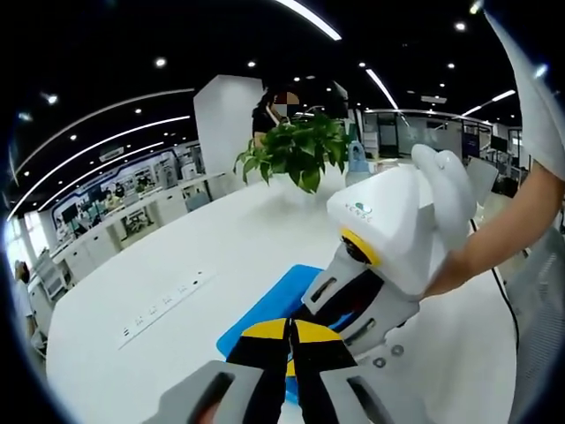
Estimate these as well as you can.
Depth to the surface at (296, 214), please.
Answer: Roughly 60 centimetres.
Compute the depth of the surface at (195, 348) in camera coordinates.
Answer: Roughly 20 centimetres.
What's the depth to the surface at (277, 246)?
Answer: Roughly 44 centimetres.
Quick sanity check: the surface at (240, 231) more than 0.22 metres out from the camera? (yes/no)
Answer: Yes.
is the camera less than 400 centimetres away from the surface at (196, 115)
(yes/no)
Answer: Yes.
